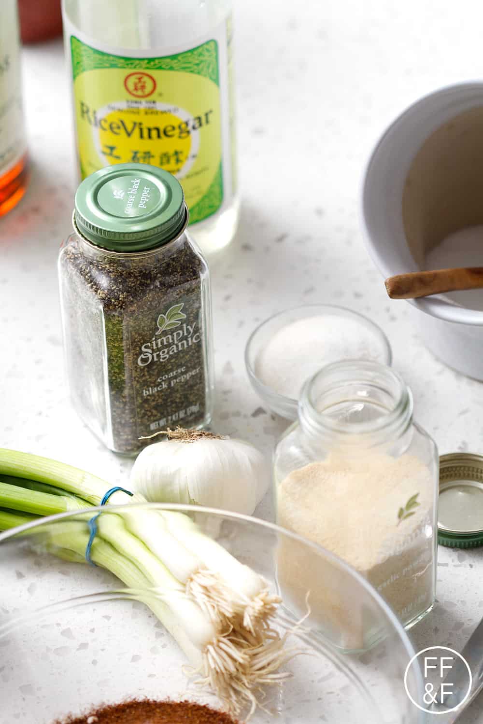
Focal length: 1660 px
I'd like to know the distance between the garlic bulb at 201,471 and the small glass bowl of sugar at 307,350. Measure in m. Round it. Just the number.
0.10
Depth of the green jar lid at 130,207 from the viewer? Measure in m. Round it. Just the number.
0.62
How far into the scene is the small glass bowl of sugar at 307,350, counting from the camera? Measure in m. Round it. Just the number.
0.71
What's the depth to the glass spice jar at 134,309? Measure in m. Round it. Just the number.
0.63
